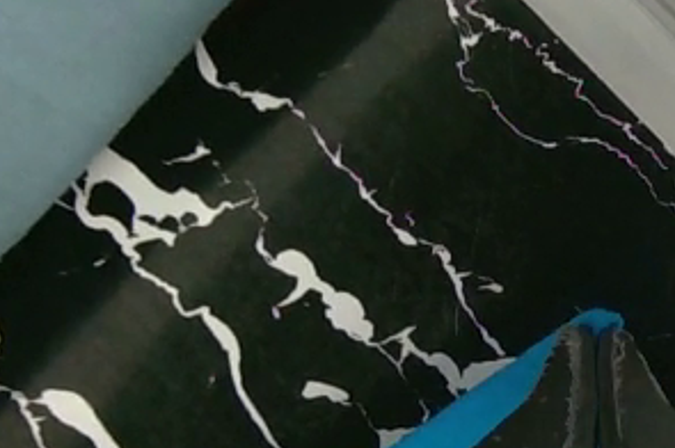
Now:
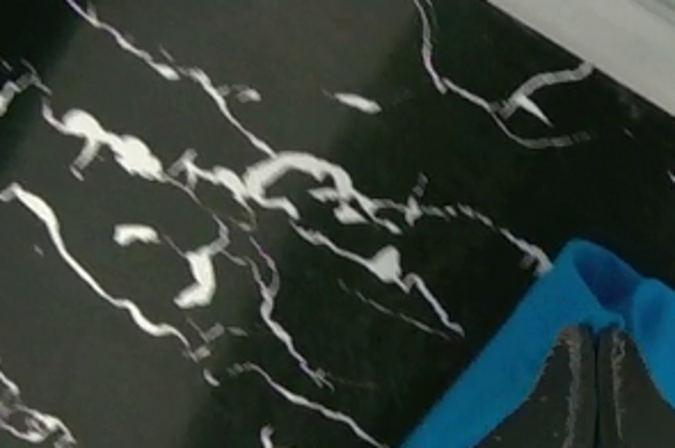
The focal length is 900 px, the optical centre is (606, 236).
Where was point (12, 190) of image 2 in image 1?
[198, 310]
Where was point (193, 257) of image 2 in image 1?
[384, 432]
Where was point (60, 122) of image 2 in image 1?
[271, 255]
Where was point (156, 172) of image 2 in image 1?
[366, 337]
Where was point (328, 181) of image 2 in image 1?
hidden
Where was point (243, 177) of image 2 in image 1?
[463, 368]
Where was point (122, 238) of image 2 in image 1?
[310, 394]
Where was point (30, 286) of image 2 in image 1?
[193, 413]
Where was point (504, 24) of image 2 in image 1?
out of view
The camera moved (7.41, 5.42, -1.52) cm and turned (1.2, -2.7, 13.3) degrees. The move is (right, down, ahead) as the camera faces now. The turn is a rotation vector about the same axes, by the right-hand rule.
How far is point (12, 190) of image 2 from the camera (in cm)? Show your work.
In image 1: (198, 310)
Lens distortion: too large to triangulate
Estimated depth ≈ 22.9 cm
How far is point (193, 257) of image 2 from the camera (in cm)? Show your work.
In image 1: (384, 432)
Lens distortion: small
Without the rotation = (384, 432) rotated by (-1.2, 2.7, -13.3) degrees = (480, 491)
Parallax in x = 480 - 193 = 287 px
Pixels from centre = 480 - 606 = -126 px
Depth = (focal length · move right - pixels from centre · move ahead) / parallax = (900 · 7.41 - (-126) · (-1.52)) / 287 = (6669 - 191.52) / 287 = 6477.48 / 287 = 22.6 cm
